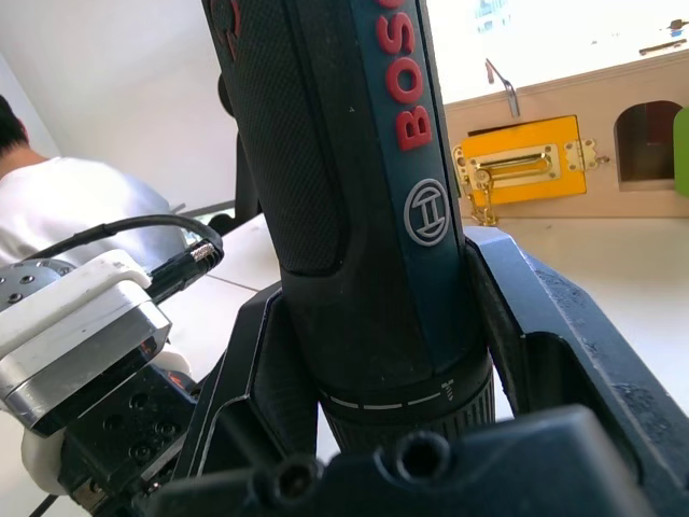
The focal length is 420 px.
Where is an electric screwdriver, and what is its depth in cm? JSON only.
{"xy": [331, 80], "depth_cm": 5.7}
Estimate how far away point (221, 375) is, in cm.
6.7
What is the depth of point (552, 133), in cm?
32.4
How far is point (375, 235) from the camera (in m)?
0.064
